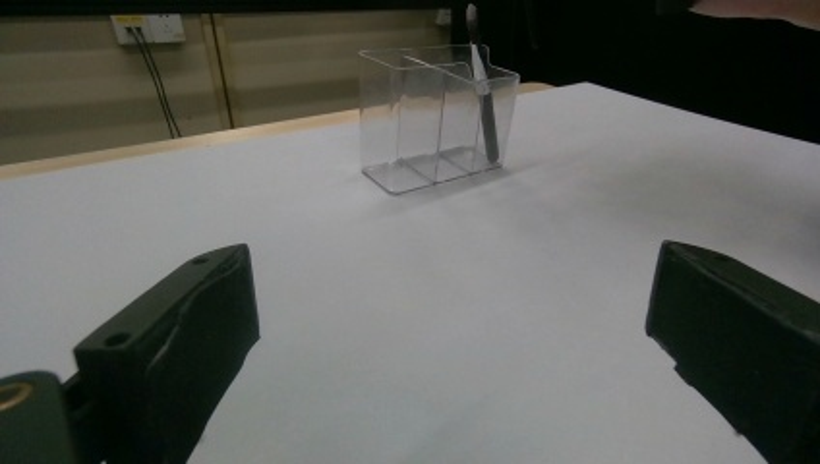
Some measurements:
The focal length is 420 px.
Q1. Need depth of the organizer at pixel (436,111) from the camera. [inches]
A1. Roughly 12.7in.

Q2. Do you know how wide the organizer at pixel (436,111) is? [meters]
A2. Roughly 0.131m.

